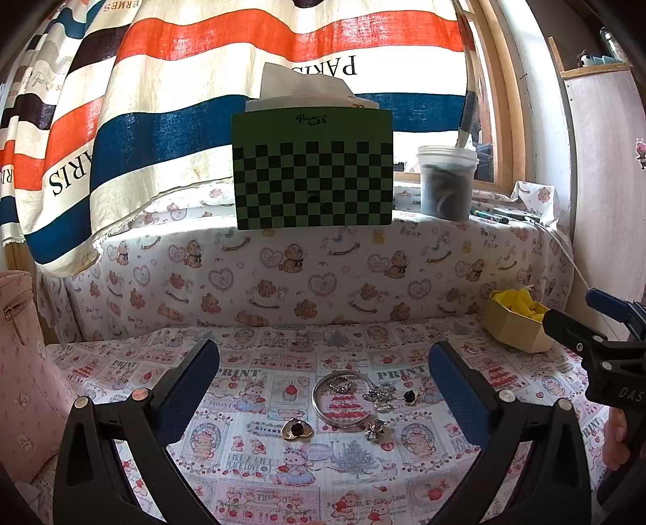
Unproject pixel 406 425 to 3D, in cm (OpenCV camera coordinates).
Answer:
(7.2, 13.2, 17.2)

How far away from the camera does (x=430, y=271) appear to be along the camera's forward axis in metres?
0.314

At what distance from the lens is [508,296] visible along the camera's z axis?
299 millimetres

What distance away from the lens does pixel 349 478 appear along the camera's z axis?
12.7 centimetres

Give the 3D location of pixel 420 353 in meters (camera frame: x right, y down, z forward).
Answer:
(0.116, 0.098, 0.263)

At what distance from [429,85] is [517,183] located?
0.998ft

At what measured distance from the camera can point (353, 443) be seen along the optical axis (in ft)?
0.523

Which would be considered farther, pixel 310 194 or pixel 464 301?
pixel 464 301

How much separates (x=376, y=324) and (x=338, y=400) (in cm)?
14.3

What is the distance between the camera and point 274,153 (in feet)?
0.764

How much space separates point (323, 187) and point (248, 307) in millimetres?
182

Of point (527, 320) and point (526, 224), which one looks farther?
point (526, 224)

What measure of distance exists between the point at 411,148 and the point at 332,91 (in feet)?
0.498

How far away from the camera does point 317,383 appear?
0.228 meters

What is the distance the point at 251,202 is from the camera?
0.252m

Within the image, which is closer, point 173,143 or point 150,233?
point 173,143

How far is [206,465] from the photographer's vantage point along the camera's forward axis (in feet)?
0.423
